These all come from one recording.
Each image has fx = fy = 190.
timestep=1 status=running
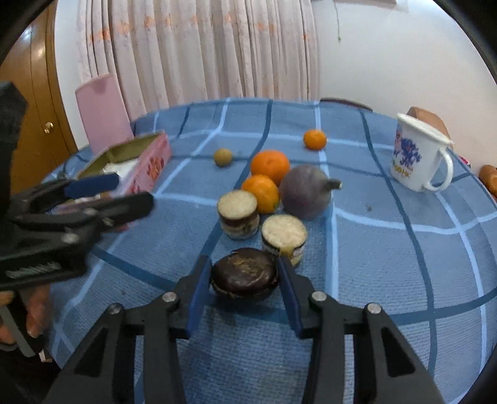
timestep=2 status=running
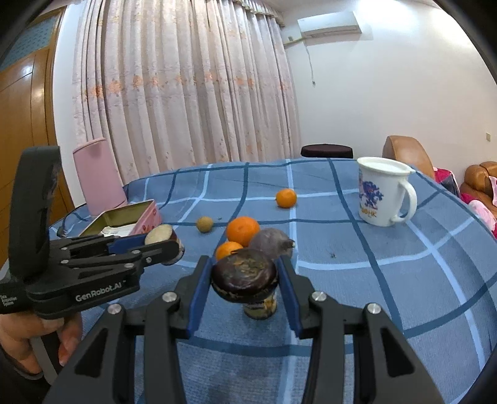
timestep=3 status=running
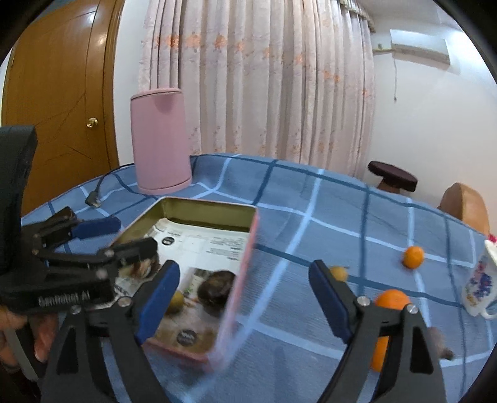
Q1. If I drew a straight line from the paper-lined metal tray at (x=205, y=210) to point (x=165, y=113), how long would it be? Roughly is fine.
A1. 221 mm

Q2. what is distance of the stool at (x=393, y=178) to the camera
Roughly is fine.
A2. 1433 mm

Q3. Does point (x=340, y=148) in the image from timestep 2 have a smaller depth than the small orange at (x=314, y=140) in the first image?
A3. no

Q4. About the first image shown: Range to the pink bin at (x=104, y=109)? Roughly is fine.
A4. 338 mm

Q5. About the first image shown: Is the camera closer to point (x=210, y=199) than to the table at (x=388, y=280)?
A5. no

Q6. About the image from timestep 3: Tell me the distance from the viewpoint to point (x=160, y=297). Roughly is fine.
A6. 81 mm

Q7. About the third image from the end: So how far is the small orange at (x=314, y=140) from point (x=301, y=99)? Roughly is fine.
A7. 2066 mm

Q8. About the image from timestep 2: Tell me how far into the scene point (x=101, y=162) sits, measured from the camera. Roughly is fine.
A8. 420 mm

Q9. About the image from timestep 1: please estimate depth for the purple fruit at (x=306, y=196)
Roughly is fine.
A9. 151 mm

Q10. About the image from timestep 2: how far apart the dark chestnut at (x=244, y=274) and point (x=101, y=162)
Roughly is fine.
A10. 542 mm

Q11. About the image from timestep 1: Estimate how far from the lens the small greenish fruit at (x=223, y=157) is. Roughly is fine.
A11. 260 mm

